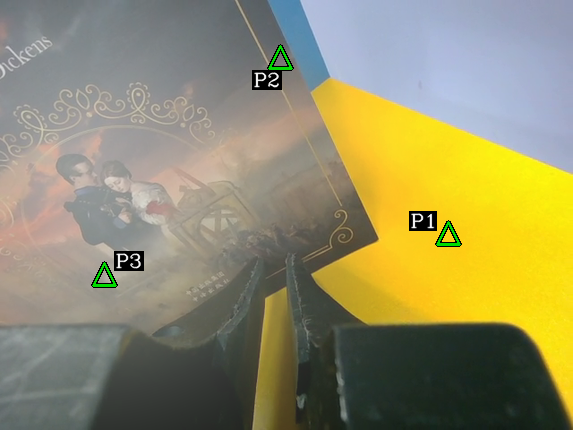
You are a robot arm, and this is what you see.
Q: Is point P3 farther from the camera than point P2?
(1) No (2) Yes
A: 2
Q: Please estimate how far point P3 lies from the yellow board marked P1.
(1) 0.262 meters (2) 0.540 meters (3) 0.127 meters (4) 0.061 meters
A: 3
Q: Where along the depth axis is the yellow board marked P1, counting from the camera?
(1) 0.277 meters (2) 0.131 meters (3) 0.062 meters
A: 2
